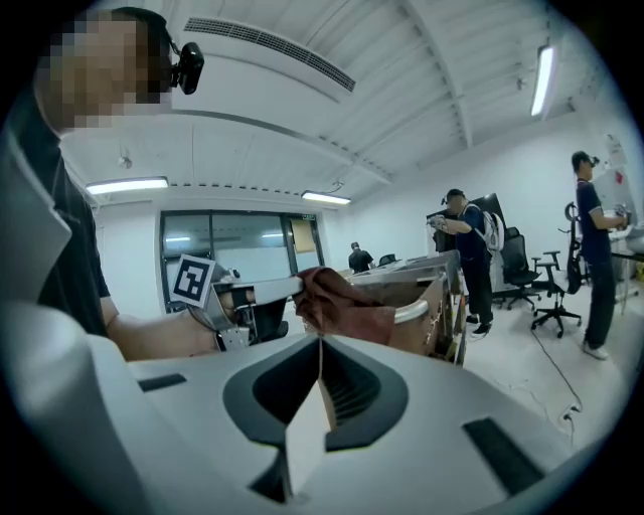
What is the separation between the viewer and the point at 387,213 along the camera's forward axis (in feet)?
11.142

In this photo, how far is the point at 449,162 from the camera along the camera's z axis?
221.8 centimetres

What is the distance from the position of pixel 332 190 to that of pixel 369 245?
1.701m

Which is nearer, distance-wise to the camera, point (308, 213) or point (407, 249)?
point (407, 249)

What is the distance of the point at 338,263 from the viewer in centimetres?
406.7

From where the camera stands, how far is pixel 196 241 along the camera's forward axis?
2627 millimetres

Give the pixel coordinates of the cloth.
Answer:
[345,302]

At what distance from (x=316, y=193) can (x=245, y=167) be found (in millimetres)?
1300

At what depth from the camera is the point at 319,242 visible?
422.8 centimetres

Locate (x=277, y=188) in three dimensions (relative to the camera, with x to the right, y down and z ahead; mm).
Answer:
(-939, -1422, 3004)

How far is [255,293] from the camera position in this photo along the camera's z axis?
0.199 m

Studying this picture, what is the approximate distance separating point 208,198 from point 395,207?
3.970 metres

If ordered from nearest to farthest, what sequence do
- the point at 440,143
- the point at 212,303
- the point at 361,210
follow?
the point at 212,303
the point at 440,143
the point at 361,210

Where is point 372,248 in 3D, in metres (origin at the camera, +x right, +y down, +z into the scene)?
(1.321, -0.170, 3.794)

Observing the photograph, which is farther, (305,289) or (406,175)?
(406,175)

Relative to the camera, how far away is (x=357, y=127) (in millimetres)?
1755

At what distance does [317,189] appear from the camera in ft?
11.183

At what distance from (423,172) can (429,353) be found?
11.907ft
